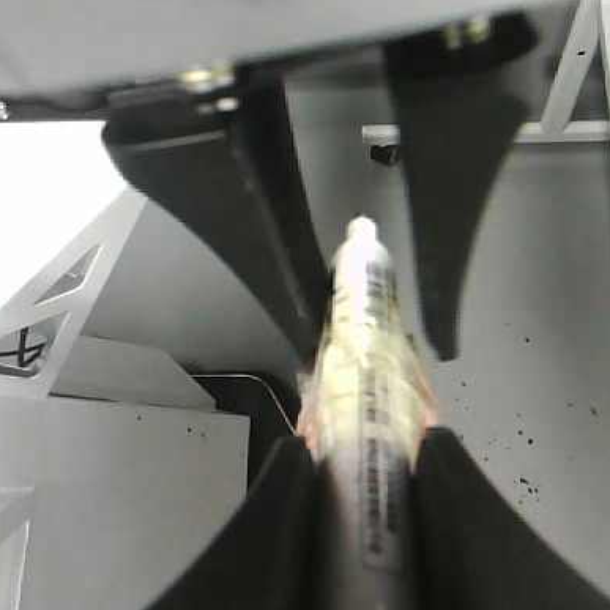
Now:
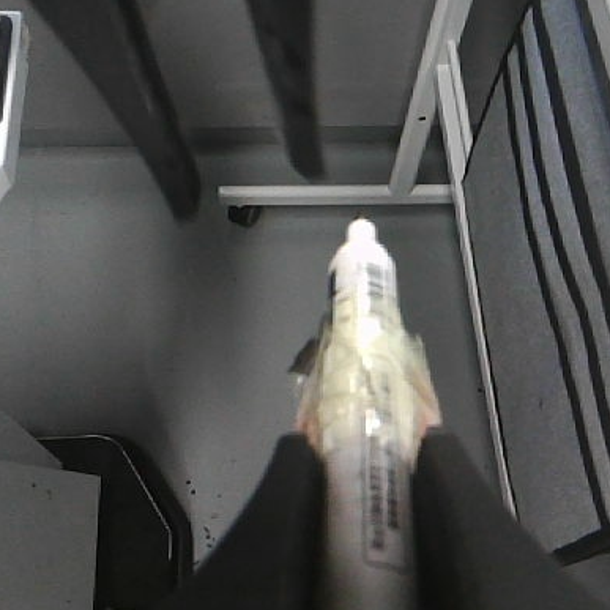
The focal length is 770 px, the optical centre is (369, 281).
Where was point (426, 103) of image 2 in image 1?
[587, 36]
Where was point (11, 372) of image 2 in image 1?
[170, 307]
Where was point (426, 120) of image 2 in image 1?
[586, 55]
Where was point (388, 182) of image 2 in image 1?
[539, 119]
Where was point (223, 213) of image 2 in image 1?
[365, 152]
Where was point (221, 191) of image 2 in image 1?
[364, 130]
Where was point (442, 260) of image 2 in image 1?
[595, 203]
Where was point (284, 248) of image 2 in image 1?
hidden
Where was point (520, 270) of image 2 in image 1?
out of view
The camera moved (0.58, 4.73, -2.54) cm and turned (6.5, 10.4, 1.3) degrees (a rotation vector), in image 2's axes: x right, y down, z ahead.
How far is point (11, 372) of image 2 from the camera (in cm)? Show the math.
Same point in image 1: (170, 307)
Lens distortion: small
Corrected for the turn = (170, 307) rotated by (-6.5, -10.4, -1.3) degrees = (10, 407)
Parallax in y = 407 − 372 = 35 px
Pixels from centre = 407 − 281 = 126 px
Depth = (focal length × move down − pixels from centre × move ahead) ÷ parallax = (770 × 4.73 − 126 × (-2.54)) ÷ 35 = (3642.1 − (-320.04)) ÷ 35 = 3962.14 ÷ 35 = 113.2 cm
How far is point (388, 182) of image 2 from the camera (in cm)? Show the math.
Same point in image 1: (539, 119)
Lens distortion: small
Corrected for the turn = (539, 119) rotated by (-6.5, -10.4, -1.3) degrees = (392, 209)
Parallax in y = 209 − 182 = 27 px
Pixels from centre = 209 − 281 = -72 px
Depth = (focal length × move down − pixels from centre × move ahead) ÷ parallax = (770 × 4.73 − (-72) × (-2.54)) ÷ 27 = (3642.1 − 182.88) ÷ 27 = 3459.22 ÷ 27 = 128.1 cm
